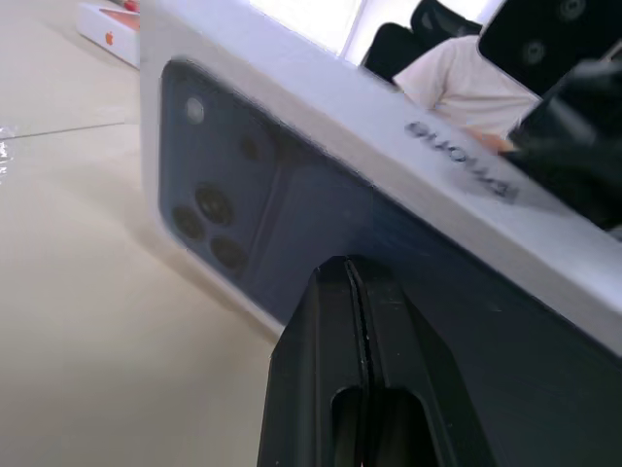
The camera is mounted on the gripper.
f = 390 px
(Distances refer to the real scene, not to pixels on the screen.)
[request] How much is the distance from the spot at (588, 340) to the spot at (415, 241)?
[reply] Approximately 0.040 m.
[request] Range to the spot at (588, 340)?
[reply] Approximately 0.077 m.
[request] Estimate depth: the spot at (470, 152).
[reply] Approximately 0.090 m.
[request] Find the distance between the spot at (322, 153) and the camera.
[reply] Approximately 0.088 m.
